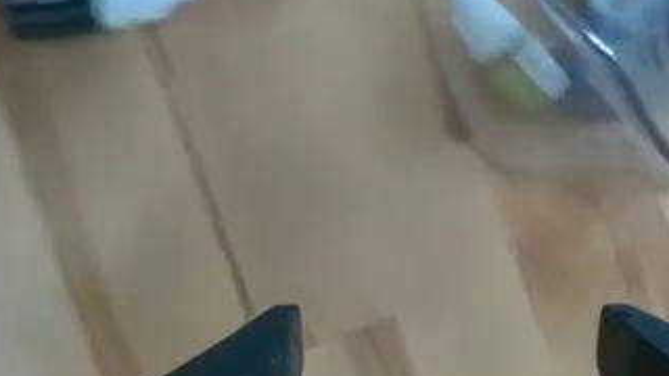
### What's the depth of the spot at x=308, y=159 in this frame?
~21.3 centimetres.

### How far away does the spot at x=651, y=184 sit from the point where this was shot?
~23.1 centimetres.

### What's the distance to the spot at x=113, y=174 from the camera position?
~20.4 centimetres.

### From the spot at x=552, y=331, how far is the spot at x=291, y=80?
~11.9 centimetres.

### Please compute the straight-line distance between the spot at x=306, y=287 and the spot at x=651, y=184.
~12.6 centimetres.

